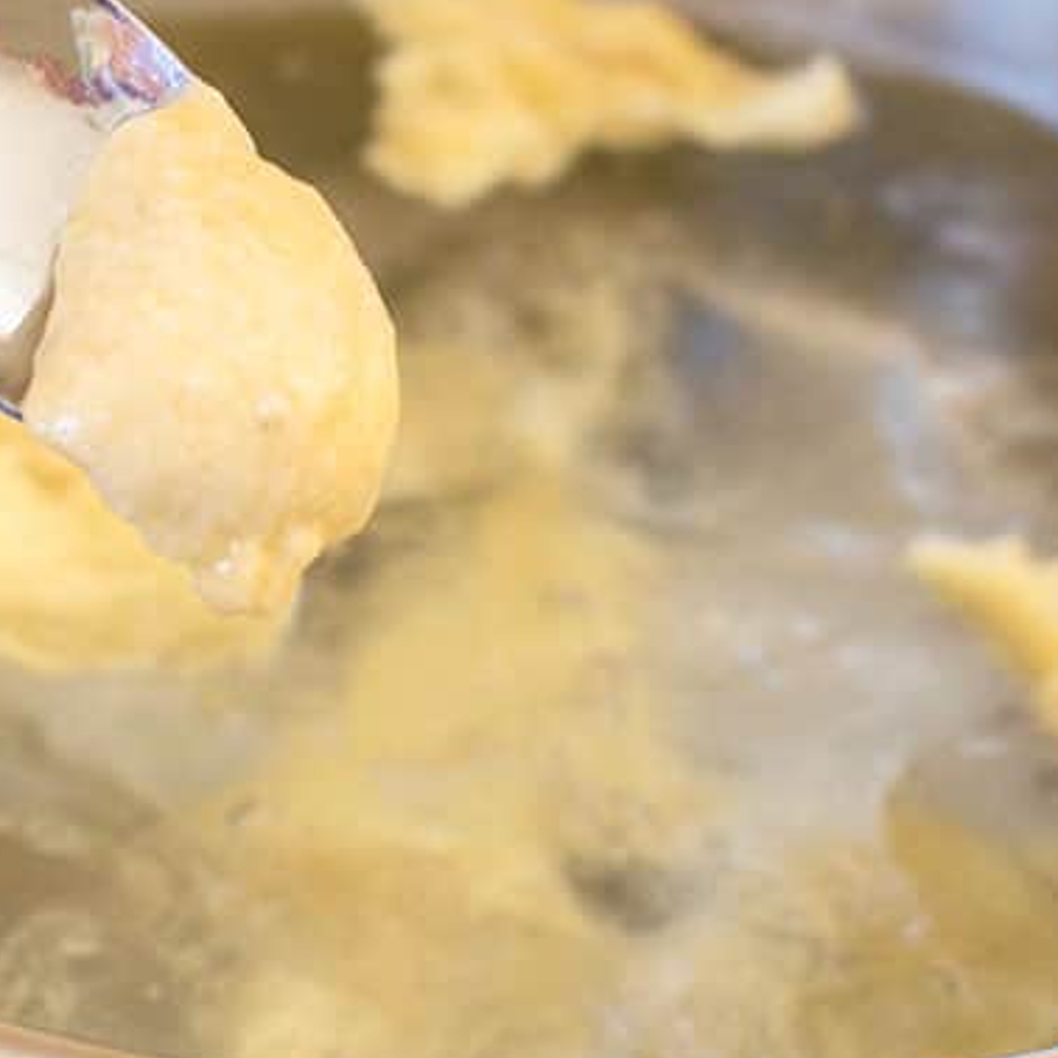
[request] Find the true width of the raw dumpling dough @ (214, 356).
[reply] 2.9 centimetres
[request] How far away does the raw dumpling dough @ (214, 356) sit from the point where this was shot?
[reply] 30.1 centimetres
